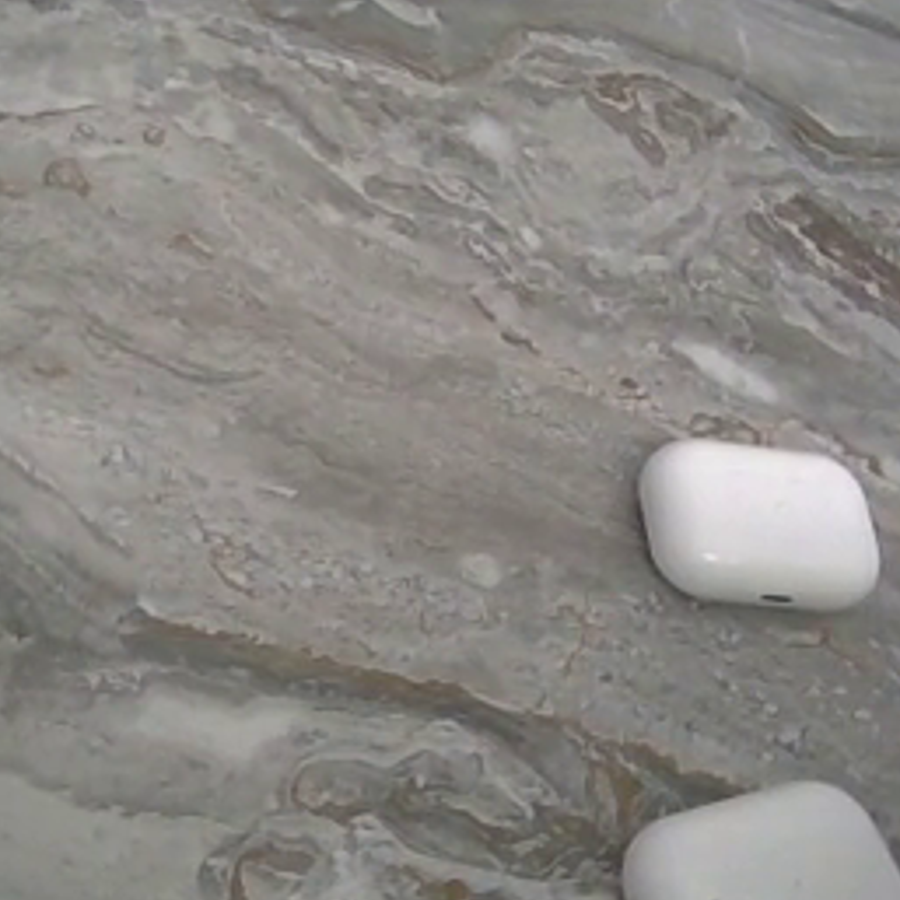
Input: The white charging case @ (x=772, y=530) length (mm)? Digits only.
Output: 59
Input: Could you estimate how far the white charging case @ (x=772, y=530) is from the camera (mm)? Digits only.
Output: 341
